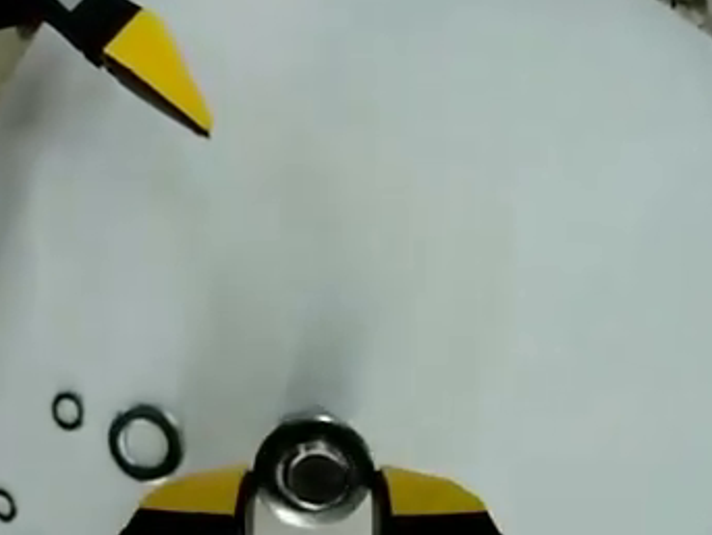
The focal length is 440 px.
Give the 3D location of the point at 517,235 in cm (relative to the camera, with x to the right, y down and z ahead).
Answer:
(8.2, -1.6, 21.1)

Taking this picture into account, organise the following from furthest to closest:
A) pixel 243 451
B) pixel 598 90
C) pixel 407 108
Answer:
pixel 598 90
pixel 407 108
pixel 243 451

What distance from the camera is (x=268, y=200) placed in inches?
7.83

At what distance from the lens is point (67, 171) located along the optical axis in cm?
19.0

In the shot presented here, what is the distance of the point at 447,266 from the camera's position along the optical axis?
202mm

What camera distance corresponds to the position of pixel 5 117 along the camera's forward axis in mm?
193

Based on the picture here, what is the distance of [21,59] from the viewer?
8.08 inches

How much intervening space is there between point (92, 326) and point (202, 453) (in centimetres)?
7.7

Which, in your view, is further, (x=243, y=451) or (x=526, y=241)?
(x=526, y=241)

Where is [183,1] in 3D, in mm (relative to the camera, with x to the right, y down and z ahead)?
(-101, -169, 224)

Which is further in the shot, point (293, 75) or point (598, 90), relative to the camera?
point (598, 90)

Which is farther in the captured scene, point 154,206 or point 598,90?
point 598,90

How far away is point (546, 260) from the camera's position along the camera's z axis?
0.690ft

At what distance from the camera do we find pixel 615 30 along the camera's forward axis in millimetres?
268

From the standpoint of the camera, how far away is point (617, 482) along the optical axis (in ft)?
0.62

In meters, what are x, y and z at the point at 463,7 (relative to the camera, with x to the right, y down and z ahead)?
(0.076, -0.169, 0.246)

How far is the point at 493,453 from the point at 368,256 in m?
0.11

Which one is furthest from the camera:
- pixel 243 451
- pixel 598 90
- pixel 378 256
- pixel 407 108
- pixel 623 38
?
pixel 623 38

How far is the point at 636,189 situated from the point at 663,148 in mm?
55

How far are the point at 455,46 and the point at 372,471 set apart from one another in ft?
0.75

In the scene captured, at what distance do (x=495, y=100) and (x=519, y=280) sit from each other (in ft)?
0.34

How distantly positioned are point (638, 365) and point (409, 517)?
0.633 ft

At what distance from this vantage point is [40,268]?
177 mm
